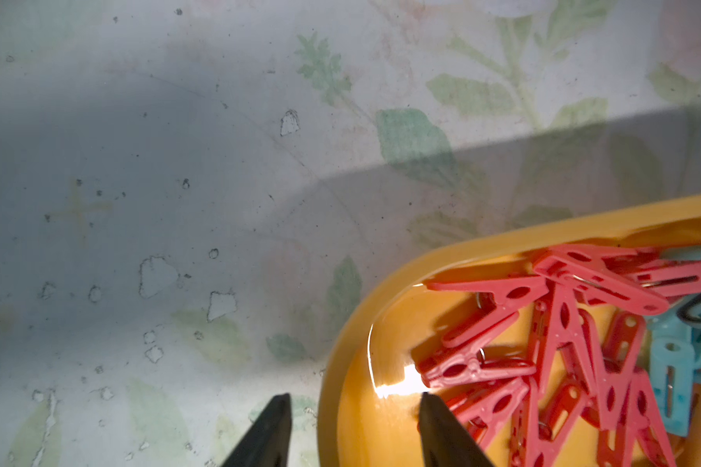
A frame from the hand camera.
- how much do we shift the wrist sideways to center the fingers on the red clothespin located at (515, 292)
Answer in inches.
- Just about 2.9 in right.
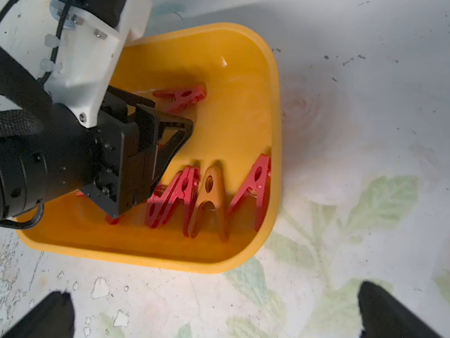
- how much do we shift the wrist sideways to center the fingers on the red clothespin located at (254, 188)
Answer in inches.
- Just about 1.5 in right.
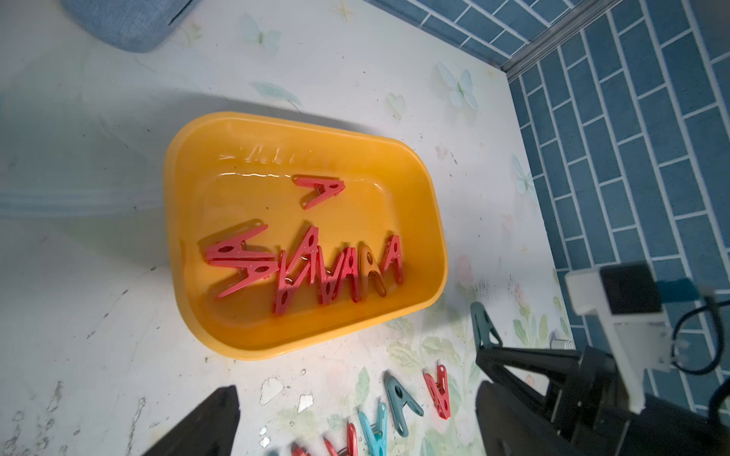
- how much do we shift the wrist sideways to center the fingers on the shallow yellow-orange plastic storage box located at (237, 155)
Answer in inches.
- Just about 4.2 in left.
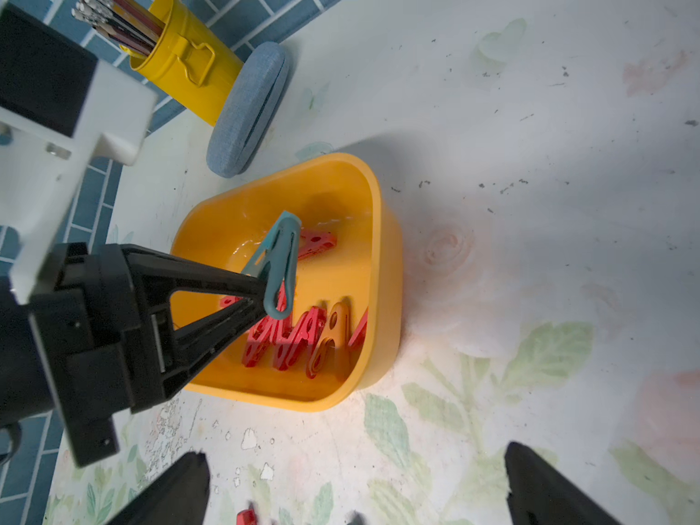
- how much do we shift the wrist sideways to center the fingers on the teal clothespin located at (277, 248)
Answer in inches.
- Just about 1.6 in left.
